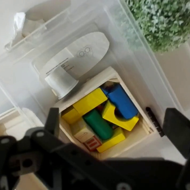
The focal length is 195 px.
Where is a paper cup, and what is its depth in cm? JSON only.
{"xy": [61, 81], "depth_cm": 33.8}
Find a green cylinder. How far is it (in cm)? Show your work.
Pixel: (98, 124)
Opposite edges: (88, 112), (110, 138)
Apparent size = sqrt((110 - 88)^2 + (138 - 112)^2) = 34 px
True size: about 6.6 cm
Distance = focal length * true size / apparent size = 195 * 6.6 / 34 = 37.9 cm
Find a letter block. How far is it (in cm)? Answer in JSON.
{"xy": [85, 134], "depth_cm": 36.1}
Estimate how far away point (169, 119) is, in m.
0.15
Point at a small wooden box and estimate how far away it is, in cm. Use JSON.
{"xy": [133, 142], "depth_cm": 35.5}
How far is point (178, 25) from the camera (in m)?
0.26
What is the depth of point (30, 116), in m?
0.32
